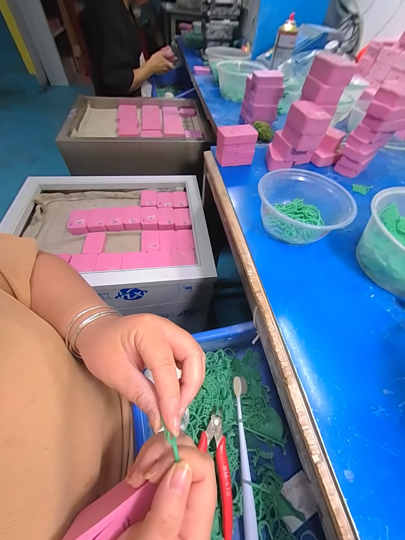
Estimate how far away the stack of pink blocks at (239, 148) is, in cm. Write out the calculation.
Edges: (236, 125), (236, 166)
Actual span ≈ 8.6 cm
Apparent span = 166 - 125 = 41 px
Focal length ≈ 210 px
Depth = focal length * actual span / apparent span = 210 * 8.6 / 41 = 44.0 cm
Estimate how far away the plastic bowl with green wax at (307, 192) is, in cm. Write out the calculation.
Edges: (260, 208), (357, 208)
Actual span ≈ 15.0 cm
Apparent span = 357 - 260 = 97 px
Depth = focal length * actual span / apparent span = 210 * 15.0 / 97 = 32.5 cm
